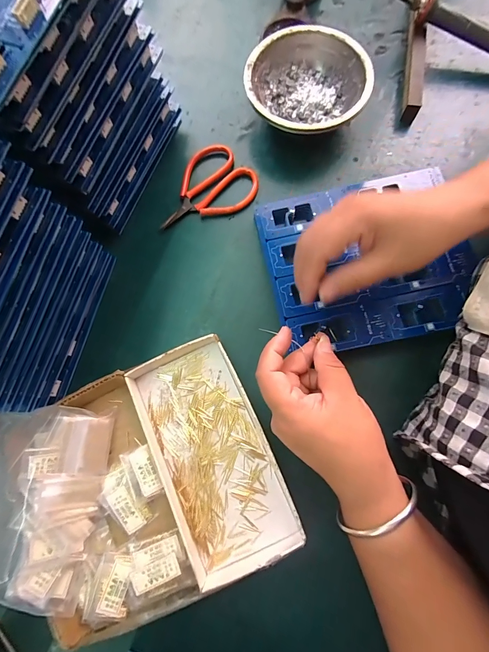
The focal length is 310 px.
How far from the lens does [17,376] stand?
254mm

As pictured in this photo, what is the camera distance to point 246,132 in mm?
368

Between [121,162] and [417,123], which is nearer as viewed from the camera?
[121,162]

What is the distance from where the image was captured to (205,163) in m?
0.363

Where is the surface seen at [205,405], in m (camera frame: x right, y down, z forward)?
(-0.037, 0.075, 0.298)

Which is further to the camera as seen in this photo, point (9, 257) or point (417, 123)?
point (417, 123)

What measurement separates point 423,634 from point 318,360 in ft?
0.616

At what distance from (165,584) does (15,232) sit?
0.295 metres

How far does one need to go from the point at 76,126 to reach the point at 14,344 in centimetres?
18.0

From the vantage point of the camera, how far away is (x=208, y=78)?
385 mm

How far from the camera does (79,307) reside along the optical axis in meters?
0.307

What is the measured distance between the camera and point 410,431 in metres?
0.255

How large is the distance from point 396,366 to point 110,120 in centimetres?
34.1

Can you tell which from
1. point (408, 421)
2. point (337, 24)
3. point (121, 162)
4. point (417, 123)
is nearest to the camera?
point (408, 421)

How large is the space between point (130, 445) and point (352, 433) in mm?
197

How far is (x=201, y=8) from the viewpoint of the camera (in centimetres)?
40.5

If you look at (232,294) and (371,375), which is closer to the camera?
(371,375)

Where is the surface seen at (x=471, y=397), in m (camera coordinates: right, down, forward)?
(0.151, 0.048, 0.208)

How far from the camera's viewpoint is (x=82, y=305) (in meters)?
0.312

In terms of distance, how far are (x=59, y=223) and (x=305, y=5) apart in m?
0.406

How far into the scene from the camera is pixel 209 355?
30.8 centimetres

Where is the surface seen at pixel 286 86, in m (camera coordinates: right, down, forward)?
(0.048, -0.272, 0.357)

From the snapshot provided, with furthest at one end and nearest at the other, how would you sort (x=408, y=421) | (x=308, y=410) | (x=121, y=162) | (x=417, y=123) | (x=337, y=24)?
(x=337, y=24) > (x=417, y=123) > (x=121, y=162) > (x=408, y=421) > (x=308, y=410)
